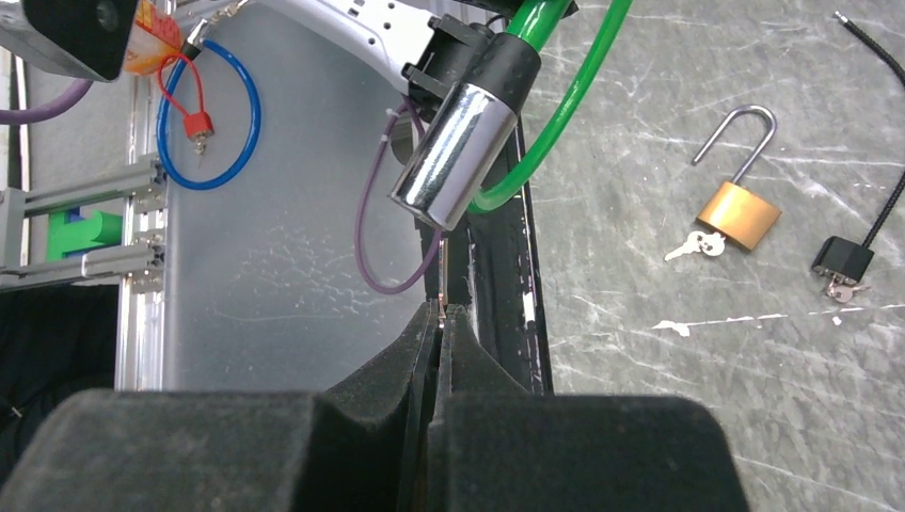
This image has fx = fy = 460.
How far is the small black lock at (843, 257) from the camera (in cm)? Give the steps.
Actual size ≈ 3.4 cm
Endpoints: (833, 278), (851, 242)
Size in pixels = √((851 − 833)² + (278 − 242)²) = 40 px
Depth = focal length × actual size / size in pixels = 460 × 3.4 / 40 = 39.1 cm
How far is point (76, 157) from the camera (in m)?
1.979
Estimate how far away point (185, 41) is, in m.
0.671
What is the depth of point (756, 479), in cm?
40.4
